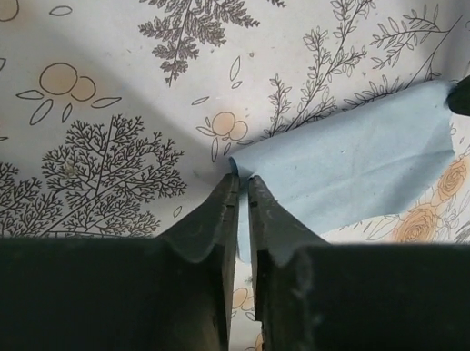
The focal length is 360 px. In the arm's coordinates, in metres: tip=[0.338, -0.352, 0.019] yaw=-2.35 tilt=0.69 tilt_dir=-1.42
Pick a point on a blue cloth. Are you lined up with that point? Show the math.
Blue cloth: pixel (355, 165)
Going straight down, the gripper lands at: (242, 182)
Error right in the image: about 0.064 m
Error up in the image: about -0.004 m
Image right, in the arm's axes = (cos(yaw), sin(yaw)) = (cos(-2.35), sin(-2.35)) = (-0.703, -0.711)
Image up, in the arm's axes = (-sin(yaw), cos(yaw)) = (0.711, -0.703)
Move = error right * image right + error up * image up = 0.064 * (-0.703, -0.711) + (-0.004) * (0.711, -0.703) = (-0.048, -0.043) m
New position = tip + move = (0.338, -0.352) + (-0.048, -0.043) = (0.290, -0.395) m
Distance to move = sqrt((-0.048)^2 + (-0.043)^2) = 0.064 m
Lined up (within 0.02 m)? 0.064 >= 0.02, so no
